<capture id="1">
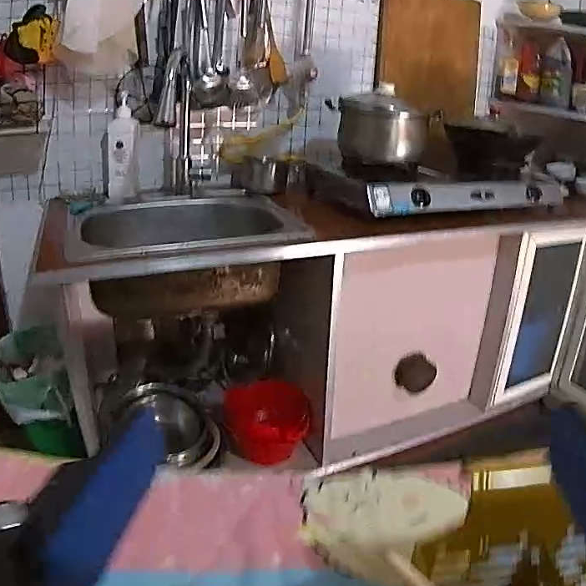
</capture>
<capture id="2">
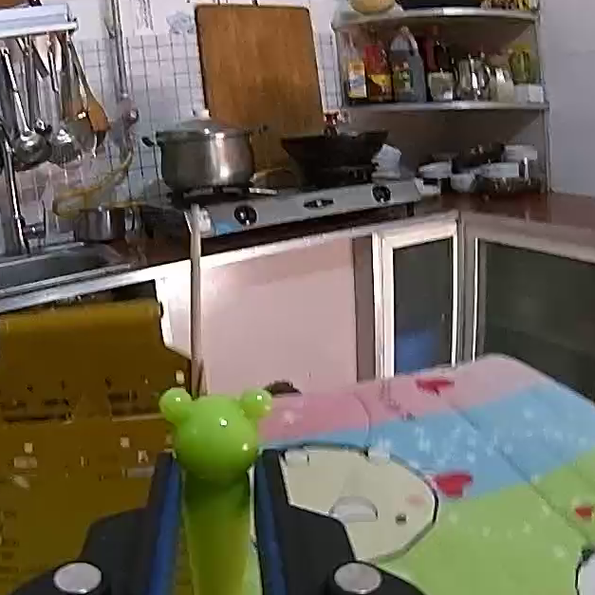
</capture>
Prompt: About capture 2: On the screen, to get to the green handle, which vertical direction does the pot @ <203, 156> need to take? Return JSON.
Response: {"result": "down"}

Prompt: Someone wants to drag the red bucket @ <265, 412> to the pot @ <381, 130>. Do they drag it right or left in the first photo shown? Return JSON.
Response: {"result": "right"}

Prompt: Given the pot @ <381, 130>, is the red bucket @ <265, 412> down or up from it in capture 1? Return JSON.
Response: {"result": "down"}

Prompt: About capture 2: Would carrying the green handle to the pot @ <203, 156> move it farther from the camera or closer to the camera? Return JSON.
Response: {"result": "farther"}

